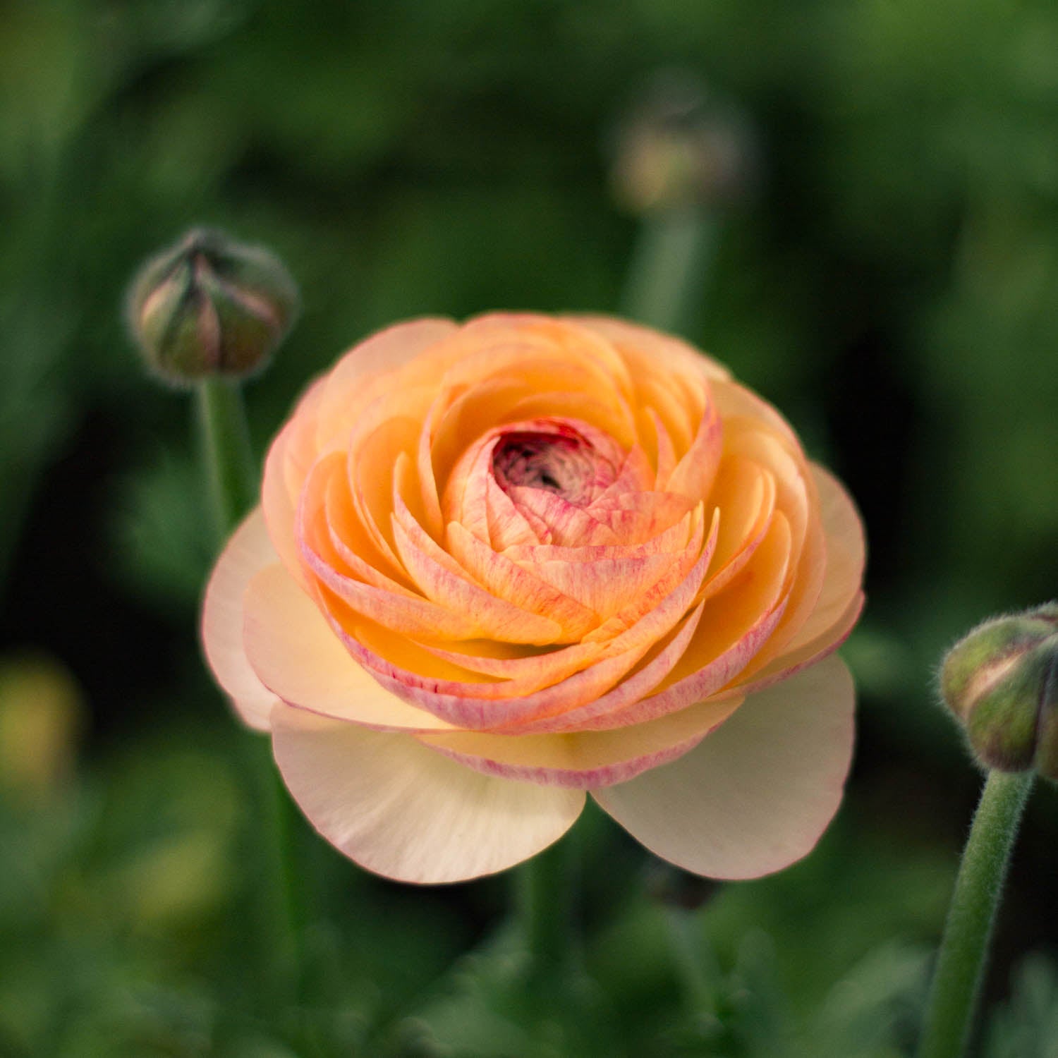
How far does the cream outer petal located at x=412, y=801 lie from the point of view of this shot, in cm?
24.4 centimeters

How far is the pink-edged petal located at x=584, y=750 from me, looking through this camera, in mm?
241 millimeters

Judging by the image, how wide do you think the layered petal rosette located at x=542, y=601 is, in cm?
7.9 centimeters

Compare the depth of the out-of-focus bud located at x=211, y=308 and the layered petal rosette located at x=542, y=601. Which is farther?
The out-of-focus bud

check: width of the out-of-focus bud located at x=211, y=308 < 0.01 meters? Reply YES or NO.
NO

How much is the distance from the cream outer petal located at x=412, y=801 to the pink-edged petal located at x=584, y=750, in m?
0.023 meters

